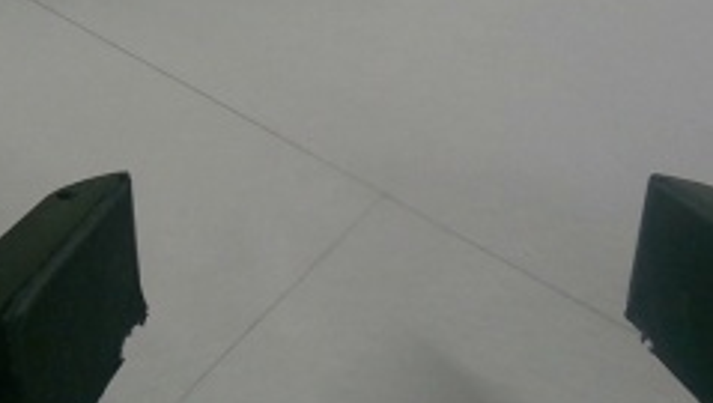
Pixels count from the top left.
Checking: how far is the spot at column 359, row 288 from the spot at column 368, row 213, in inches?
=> 0.9 inches
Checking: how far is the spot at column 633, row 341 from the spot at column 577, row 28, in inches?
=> 4.5 inches
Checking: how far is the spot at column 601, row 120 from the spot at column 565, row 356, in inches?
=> 3.0 inches
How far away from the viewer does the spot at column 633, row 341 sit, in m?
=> 0.141 metres
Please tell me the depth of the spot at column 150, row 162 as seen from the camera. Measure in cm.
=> 18.1 centimetres
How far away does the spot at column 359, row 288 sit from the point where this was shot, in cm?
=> 15.2 centimetres
